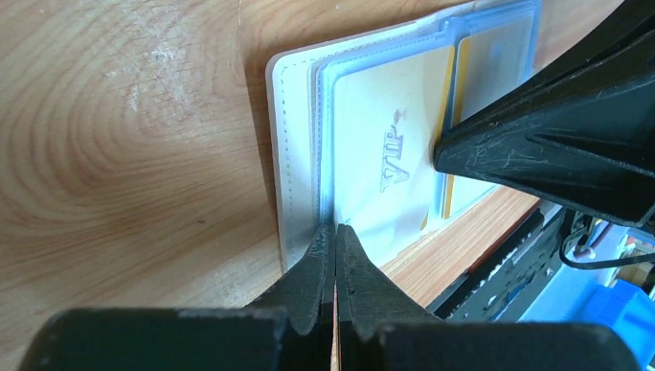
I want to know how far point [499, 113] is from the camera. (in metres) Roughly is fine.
0.15 m
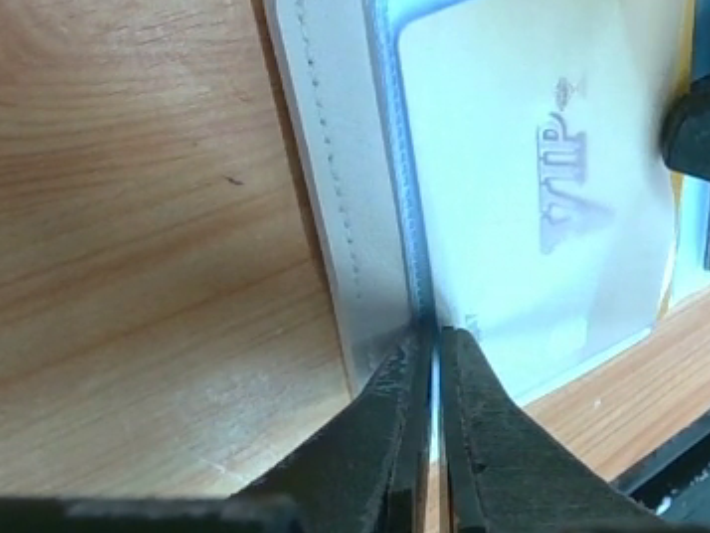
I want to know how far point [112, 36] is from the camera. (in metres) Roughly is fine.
0.10 m
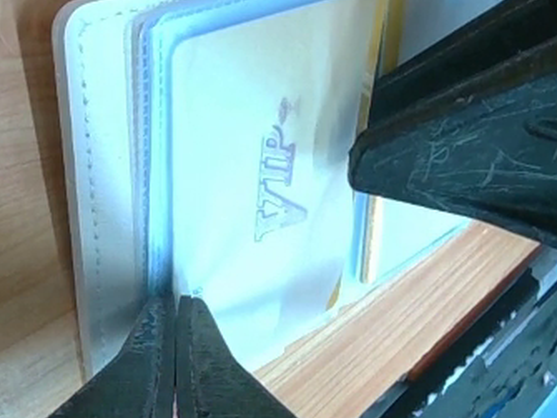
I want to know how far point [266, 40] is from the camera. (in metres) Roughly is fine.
0.14 m
